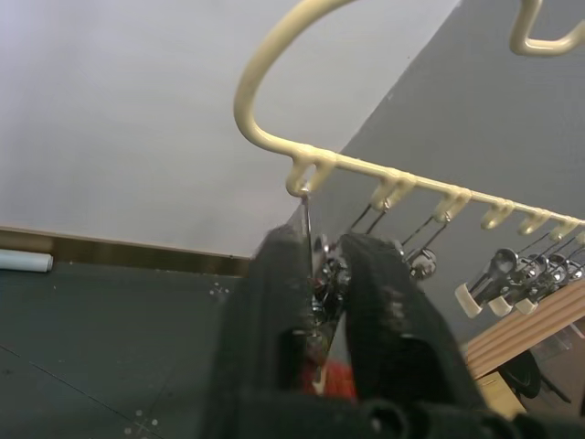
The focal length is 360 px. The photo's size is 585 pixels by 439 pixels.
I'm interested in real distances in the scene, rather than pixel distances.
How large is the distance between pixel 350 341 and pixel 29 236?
991mm

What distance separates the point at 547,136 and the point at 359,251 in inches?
30.73

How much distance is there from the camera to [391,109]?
908 millimetres

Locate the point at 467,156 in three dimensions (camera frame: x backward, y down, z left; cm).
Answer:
(-78.5, -12.9, -38.9)

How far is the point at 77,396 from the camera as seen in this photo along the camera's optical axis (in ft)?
2.561

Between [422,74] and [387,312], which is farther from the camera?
[422,74]

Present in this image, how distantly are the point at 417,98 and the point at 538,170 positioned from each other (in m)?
0.313

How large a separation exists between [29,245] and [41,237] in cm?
3.7

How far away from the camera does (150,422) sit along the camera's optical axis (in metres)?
0.806

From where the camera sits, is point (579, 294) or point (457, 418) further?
point (579, 294)

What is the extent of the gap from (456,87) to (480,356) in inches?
22.54

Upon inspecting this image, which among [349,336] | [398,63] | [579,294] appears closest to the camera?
[349,336]

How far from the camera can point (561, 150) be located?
66.3 cm

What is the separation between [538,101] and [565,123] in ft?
0.210

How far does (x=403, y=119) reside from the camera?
2.910ft

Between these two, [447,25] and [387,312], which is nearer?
[387,312]

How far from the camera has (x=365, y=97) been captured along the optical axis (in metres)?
0.924

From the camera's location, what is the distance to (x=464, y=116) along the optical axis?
0.784 m

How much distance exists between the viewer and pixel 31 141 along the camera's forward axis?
2.245ft

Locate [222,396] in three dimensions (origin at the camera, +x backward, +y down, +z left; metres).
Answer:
(-0.055, 0.028, 0.011)

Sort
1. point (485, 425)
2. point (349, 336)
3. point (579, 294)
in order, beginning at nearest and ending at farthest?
point (485, 425), point (349, 336), point (579, 294)

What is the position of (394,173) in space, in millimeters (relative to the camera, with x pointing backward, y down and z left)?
(-142, -17, -41)

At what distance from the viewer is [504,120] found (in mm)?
728
